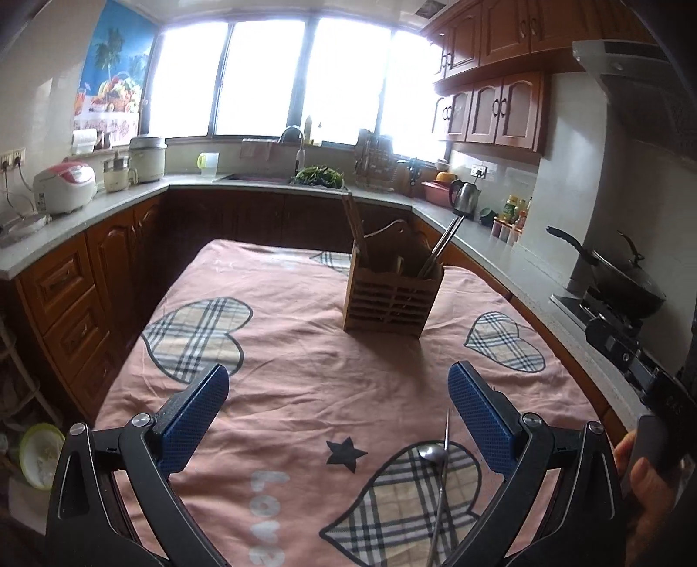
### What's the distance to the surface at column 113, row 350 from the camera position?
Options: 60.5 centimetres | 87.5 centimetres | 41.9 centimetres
87.5 centimetres

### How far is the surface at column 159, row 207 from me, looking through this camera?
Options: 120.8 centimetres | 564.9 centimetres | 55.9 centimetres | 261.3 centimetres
120.8 centimetres

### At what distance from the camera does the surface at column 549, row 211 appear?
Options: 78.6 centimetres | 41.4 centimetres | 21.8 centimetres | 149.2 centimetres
78.6 centimetres

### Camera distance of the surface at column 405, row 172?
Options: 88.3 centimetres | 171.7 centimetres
171.7 centimetres

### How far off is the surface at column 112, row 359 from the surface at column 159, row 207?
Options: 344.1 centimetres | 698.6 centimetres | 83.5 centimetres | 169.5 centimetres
83.5 centimetres

